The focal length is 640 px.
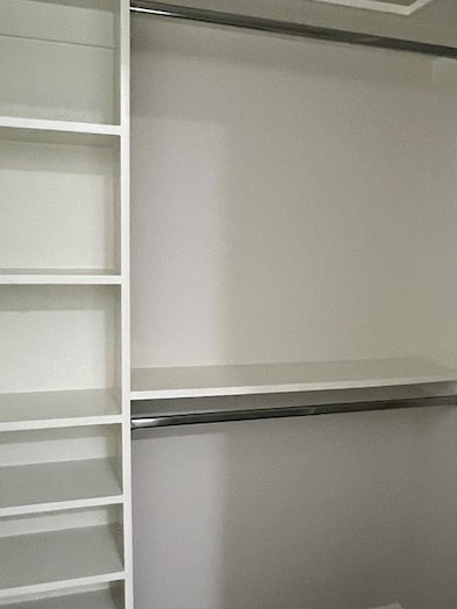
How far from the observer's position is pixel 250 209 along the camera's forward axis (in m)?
2.18

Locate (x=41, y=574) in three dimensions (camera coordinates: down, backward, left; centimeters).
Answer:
(77, -182, 53)

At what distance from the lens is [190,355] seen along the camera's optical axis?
85.3 inches

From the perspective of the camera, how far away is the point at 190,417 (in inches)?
74.3

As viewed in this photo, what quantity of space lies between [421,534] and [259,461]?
0.72 meters

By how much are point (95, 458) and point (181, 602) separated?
0.65 m

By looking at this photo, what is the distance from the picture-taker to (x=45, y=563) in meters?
1.88

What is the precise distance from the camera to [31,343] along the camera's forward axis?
6.56 ft

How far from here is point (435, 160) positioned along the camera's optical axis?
7.59 ft

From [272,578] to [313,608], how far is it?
234 mm

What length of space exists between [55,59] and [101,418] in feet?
3.45

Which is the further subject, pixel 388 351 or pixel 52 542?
pixel 388 351

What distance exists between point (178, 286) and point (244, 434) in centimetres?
58

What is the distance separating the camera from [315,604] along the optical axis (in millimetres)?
2431

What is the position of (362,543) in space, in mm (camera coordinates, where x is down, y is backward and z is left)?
(943, -2460, -528)

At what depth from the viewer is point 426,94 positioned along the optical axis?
231 centimetres

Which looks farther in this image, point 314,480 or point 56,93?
point 314,480

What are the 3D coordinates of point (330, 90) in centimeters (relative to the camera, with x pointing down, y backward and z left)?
(-73, -221, -35)

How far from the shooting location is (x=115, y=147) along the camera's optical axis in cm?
190

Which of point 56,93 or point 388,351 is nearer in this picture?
point 56,93

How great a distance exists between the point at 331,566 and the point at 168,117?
5.75 ft
